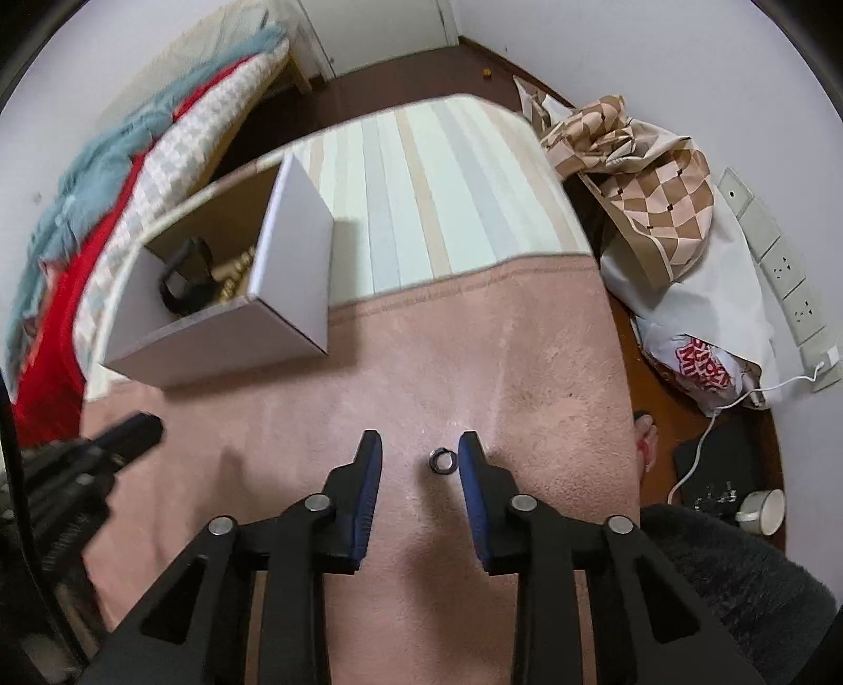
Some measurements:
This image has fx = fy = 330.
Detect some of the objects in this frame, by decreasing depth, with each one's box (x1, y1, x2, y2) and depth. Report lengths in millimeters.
brown checkered paper bag: [542, 96, 714, 288], 421 mm
bed: [74, 95, 638, 683], 184 mm
white cardboard box: [103, 154, 334, 388], 145 mm

